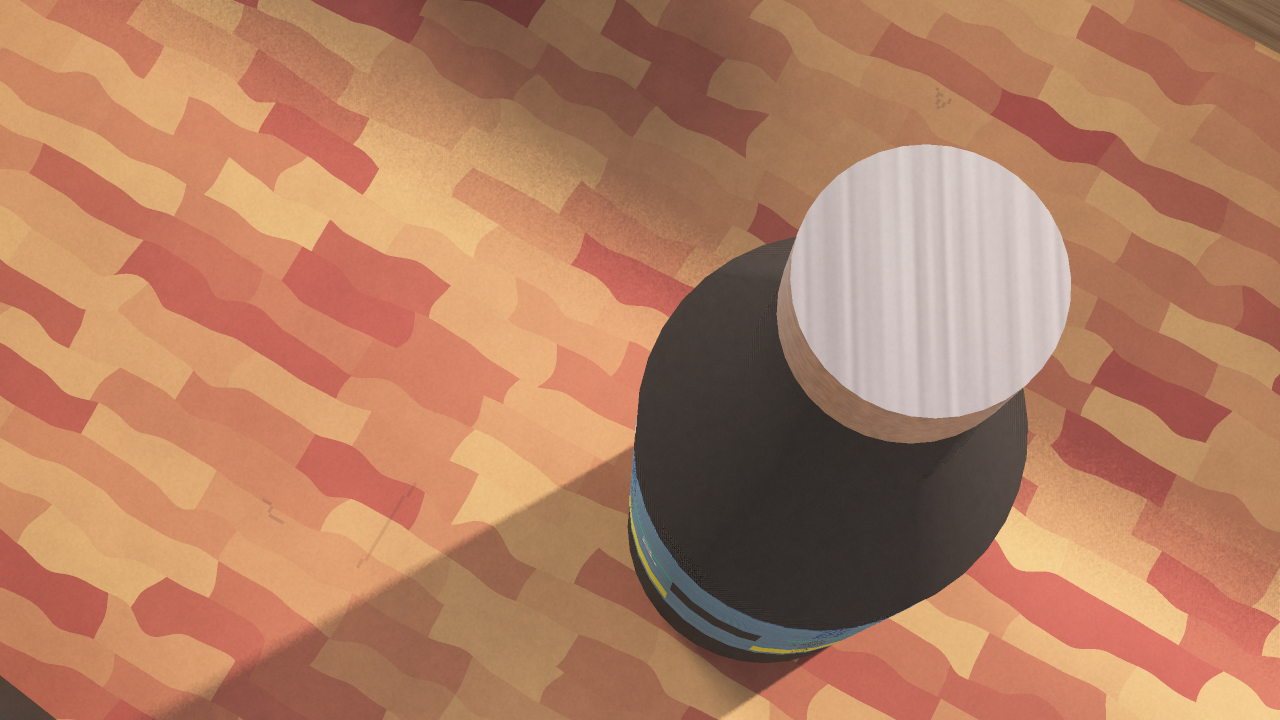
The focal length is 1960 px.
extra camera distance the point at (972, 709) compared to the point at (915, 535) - 6.1 inches
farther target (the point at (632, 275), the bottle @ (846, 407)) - The point at (632, 275)
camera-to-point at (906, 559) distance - 11.0 inches
